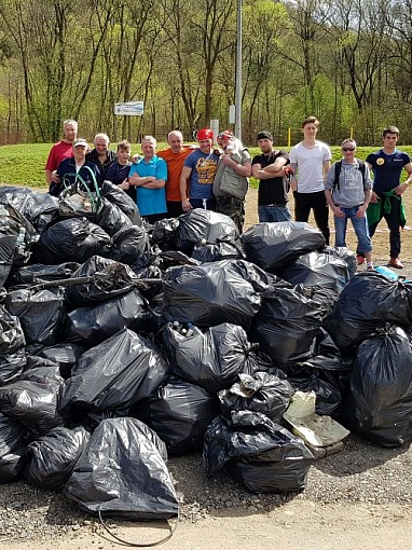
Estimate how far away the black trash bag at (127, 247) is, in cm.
460.2
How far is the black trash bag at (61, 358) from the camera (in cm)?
376.6
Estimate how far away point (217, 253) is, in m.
4.516
